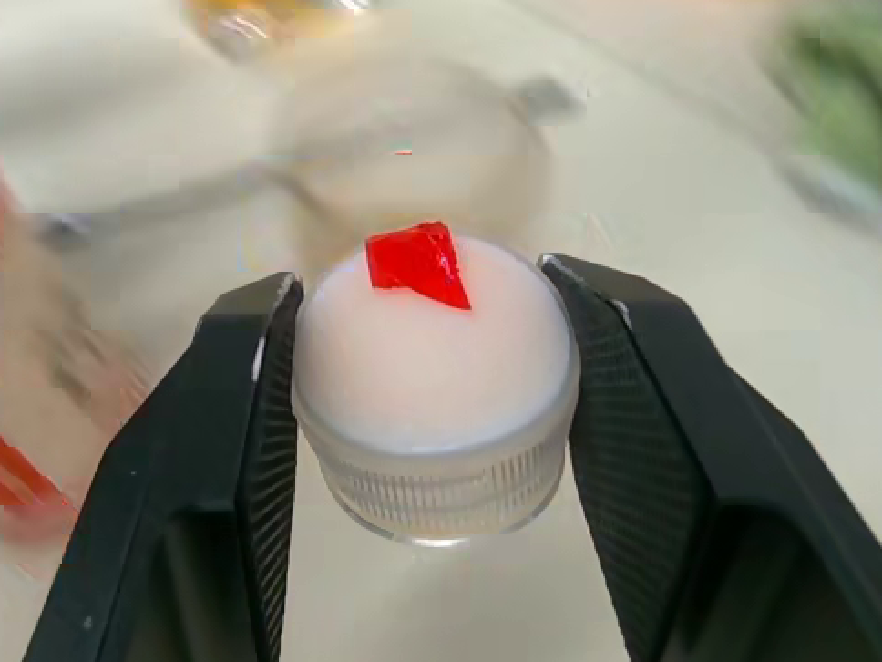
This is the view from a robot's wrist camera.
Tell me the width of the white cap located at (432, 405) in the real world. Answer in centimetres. roughly 3.3 centimetres
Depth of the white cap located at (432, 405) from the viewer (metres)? 0.076 metres or so.
